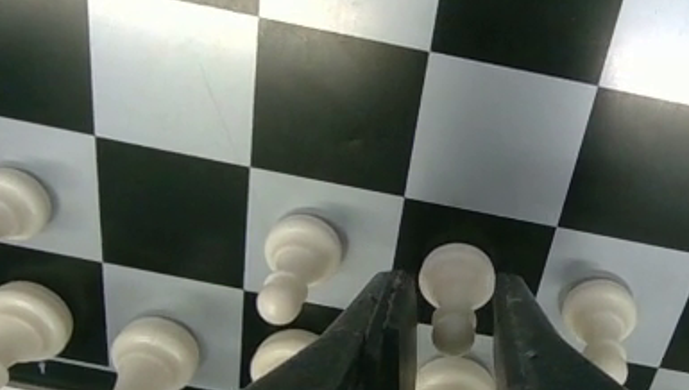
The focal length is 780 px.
the point at (235, 321) depth from viewpoint (cm): 18
distance from the point at (666, 45) to the point at (235, 321) (cm): 11
estimated depth of the point at (81, 102) (cm): 16
the point at (666, 45) distance from viewpoint (cm): 13
the point at (240, 6) camera distance (cm): 15
the point at (462, 355) depth (from camera) (cm): 17
less depth (the point at (369, 333) vs the point at (577, 163)): point at (369, 333)
